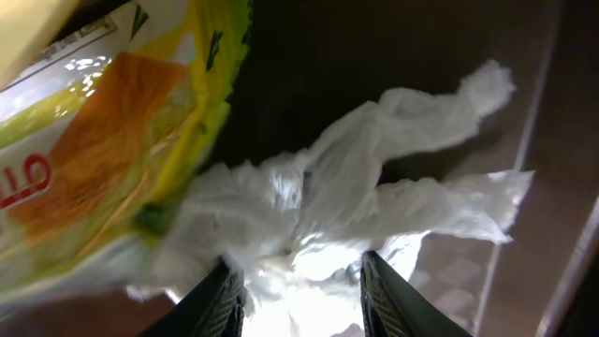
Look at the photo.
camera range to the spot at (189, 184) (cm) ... 8
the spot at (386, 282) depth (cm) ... 8
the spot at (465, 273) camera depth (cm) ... 11
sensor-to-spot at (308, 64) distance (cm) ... 7
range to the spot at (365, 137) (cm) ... 8
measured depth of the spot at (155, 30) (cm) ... 6
